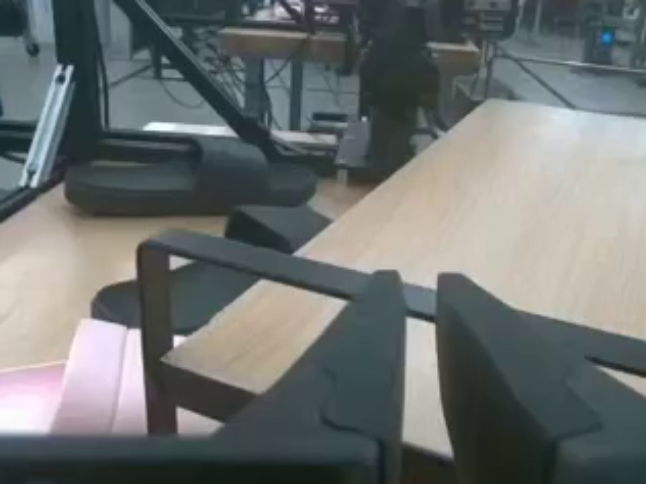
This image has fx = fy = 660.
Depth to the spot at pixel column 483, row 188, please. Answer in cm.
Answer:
I'd estimate 29.6 cm.
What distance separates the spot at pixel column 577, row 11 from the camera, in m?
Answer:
Close to 4.006 m.
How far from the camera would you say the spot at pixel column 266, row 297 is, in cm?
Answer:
19.8 cm or so.
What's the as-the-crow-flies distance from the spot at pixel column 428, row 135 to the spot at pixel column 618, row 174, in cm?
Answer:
Looks like 45.0 cm.
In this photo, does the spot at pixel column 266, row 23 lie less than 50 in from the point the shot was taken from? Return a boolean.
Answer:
False
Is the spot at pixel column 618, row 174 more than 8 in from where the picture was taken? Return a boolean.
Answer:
True
